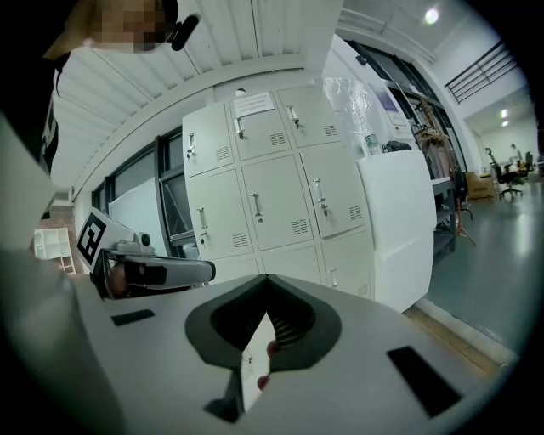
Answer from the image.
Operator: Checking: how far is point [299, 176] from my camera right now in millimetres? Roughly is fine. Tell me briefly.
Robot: About 590mm.
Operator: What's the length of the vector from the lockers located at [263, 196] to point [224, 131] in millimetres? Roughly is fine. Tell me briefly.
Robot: They're about 427mm apart.
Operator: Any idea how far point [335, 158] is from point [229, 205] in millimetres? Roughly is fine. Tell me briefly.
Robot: 575mm or so.
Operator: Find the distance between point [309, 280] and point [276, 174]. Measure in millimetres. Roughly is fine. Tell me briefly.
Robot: Looks like 551mm.
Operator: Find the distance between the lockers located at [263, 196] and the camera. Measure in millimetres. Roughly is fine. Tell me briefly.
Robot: I'd estimate 597mm.
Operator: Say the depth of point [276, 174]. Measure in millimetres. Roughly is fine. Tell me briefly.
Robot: Close to 595mm.
